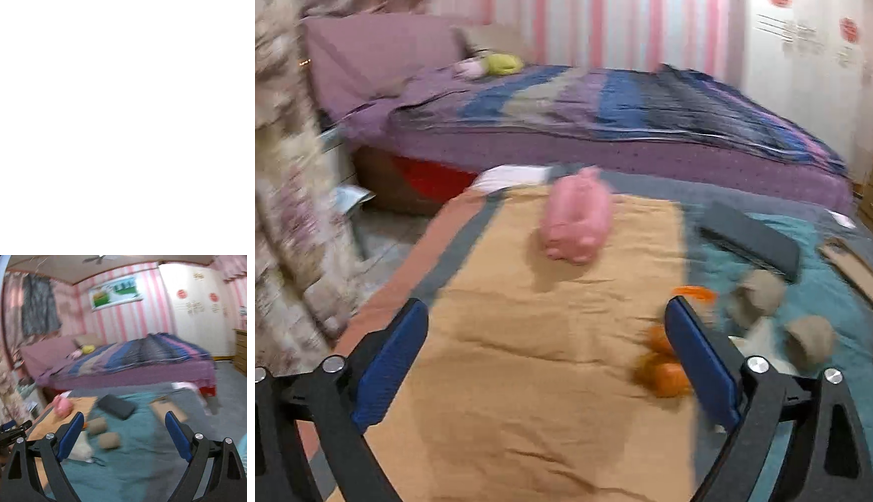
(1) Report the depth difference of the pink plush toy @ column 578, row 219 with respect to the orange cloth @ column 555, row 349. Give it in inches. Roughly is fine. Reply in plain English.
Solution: By about 2 inches.
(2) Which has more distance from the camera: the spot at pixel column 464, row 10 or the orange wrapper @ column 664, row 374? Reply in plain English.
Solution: the spot at pixel column 464, row 10
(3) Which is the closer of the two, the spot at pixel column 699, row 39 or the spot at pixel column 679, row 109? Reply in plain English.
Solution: Pretty sure it's the spot at pixel column 679, row 109.
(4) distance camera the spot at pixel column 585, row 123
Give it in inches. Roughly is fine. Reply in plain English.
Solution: 34 inches, roughly.
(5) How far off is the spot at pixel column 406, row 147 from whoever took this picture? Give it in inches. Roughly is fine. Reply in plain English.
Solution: Estimated at 39 inches.
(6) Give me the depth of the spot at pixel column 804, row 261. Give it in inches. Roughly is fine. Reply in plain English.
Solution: Maybe 13 inches.
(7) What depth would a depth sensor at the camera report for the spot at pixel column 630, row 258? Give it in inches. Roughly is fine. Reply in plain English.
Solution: 13 inches.
